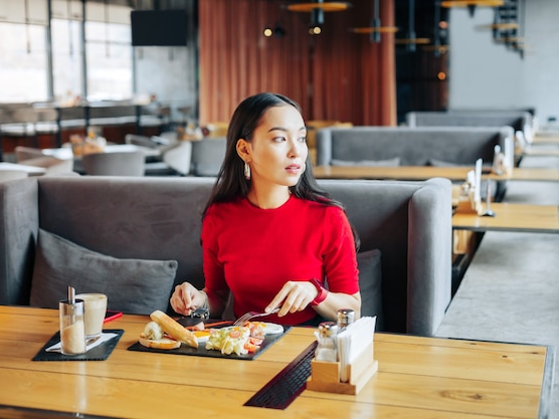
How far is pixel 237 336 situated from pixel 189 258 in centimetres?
151

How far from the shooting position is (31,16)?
12470mm

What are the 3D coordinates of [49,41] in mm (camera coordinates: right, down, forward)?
(-3384, -2474, 12756)

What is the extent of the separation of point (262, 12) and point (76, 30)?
3.14 meters

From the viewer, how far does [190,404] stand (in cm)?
162

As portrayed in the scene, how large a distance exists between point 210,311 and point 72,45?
11423 millimetres

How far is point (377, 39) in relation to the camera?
11.3 m

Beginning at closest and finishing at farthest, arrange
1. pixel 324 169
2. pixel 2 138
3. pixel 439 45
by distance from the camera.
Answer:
pixel 324 169 → pixel 2 138 → pixel 439 45

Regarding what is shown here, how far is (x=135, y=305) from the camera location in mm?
3282

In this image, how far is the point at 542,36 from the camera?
61.2 ft

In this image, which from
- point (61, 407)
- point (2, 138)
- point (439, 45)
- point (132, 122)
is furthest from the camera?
point (439, 45)

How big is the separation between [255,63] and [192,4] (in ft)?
4.77

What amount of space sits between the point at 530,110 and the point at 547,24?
4140 millimetres

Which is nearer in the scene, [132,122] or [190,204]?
[190,204]

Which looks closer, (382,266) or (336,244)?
(336,244)

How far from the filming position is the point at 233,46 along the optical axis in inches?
557

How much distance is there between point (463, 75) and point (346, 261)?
17.1m

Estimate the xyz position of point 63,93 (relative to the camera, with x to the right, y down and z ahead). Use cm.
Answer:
(-329, -177, 1322)

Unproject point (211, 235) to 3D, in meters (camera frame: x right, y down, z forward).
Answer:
(-0.20, 0.08, 2.53)

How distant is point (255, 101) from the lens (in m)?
2.41

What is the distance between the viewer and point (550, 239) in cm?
529

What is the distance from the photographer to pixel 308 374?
1763 millimetres

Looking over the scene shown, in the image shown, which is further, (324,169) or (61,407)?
(324,169)
